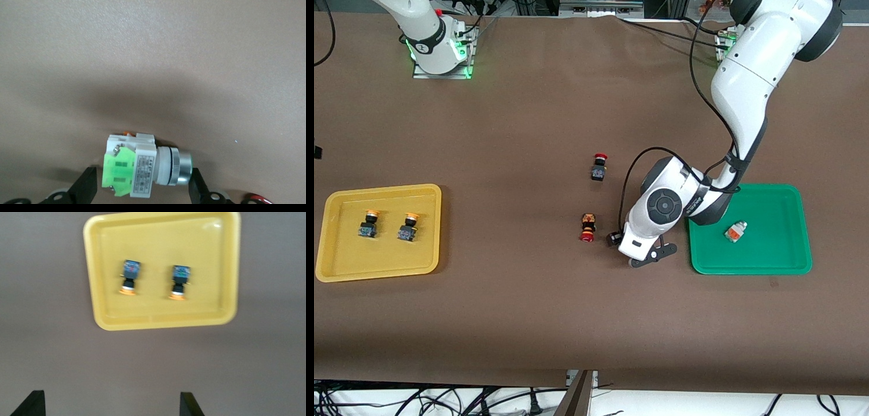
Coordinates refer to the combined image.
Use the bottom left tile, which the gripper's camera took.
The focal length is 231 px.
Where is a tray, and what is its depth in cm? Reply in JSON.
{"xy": [223, 312], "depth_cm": 54.6}
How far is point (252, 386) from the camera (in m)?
0.61
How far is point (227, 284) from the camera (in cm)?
52.8
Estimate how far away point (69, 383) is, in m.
0.64
